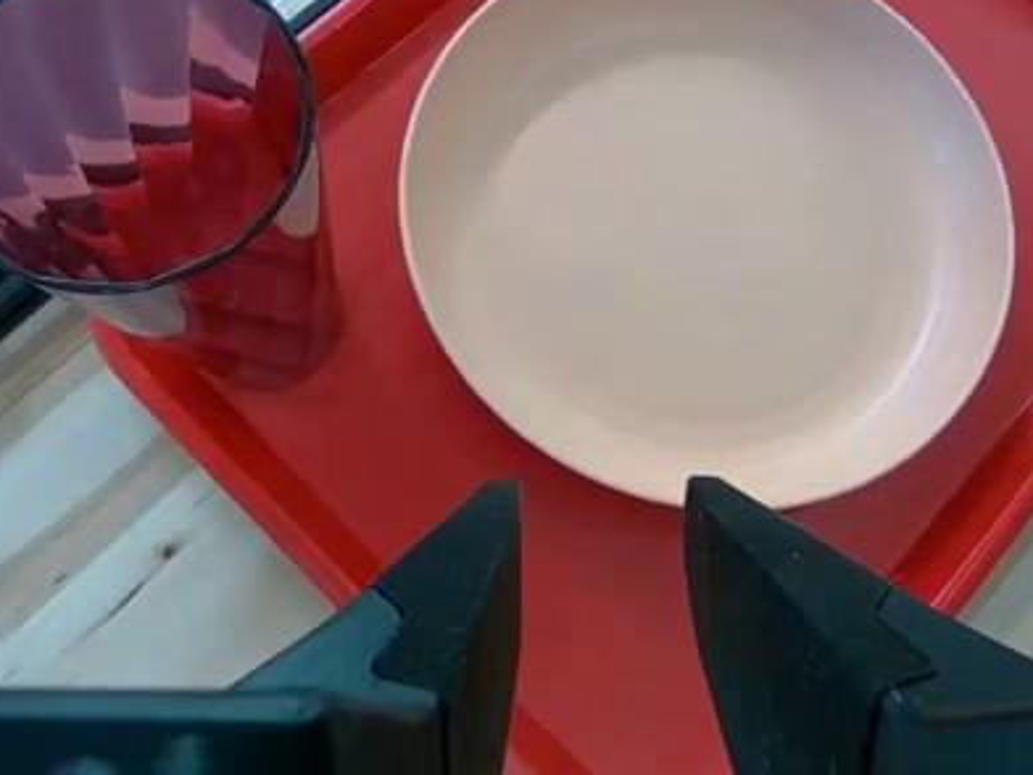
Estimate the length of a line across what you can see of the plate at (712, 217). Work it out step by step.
True span ≈ 25.0 cm
Edge pixels: (401, 220), (1013, 220)
Span in pixels = 1013 − 401 = 612 px
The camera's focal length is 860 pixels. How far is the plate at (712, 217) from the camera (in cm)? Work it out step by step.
Depth = focal length × true span / span in pixels = 860 × 25.0 / 612 = 35.1 cm
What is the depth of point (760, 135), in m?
0.385
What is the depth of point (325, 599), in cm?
32.6
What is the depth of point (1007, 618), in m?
0.348
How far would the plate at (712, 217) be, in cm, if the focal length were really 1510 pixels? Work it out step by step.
Depth = focal length × true span / span in pixels = 1510 × 25.0 / 612 = 61.7 cm
